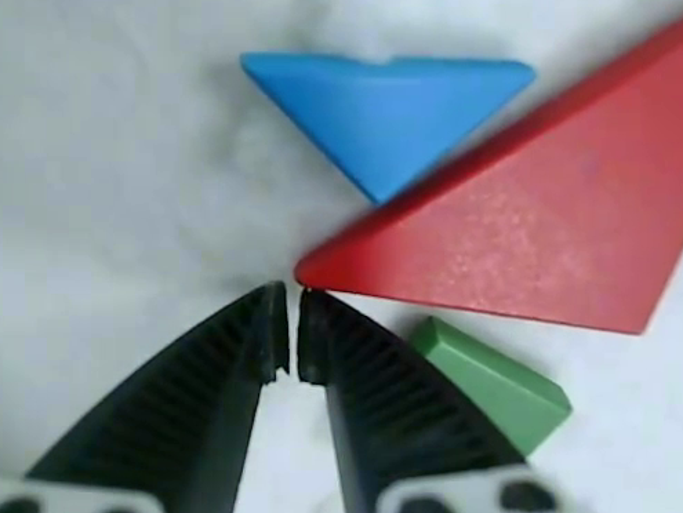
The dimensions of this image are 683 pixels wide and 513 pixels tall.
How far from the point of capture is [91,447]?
0.088 m

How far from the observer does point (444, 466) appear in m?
0.086

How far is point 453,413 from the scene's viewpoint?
95 millimetres

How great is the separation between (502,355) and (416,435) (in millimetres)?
48

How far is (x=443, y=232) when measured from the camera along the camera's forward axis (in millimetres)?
114

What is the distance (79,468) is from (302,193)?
5.9cm

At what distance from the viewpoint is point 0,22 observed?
10.1 cm

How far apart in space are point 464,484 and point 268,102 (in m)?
0.069

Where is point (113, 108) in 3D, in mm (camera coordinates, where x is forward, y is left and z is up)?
(108, 40, 26)

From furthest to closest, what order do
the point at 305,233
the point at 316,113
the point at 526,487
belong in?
the point at 305,233 → the point at 316,113 → the point at 526,487

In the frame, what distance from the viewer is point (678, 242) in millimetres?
115

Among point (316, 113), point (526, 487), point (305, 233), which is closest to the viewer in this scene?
point (526, 487)

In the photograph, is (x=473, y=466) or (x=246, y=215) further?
(x=246, y=215)

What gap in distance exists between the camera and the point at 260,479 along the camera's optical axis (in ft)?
0.484

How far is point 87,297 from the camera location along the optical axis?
124mm

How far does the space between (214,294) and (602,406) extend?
0.292 ft

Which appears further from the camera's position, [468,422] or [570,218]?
[570,218]

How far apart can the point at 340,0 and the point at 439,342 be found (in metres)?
0.066

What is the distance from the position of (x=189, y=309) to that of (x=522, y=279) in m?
0.066

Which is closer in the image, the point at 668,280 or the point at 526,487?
the point at 526,487

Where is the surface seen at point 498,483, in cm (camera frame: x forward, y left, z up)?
(7.9, -1.9, -2.8)

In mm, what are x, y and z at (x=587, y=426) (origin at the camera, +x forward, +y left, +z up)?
(145, -55, -38)

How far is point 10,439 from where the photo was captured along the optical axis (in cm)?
13.9
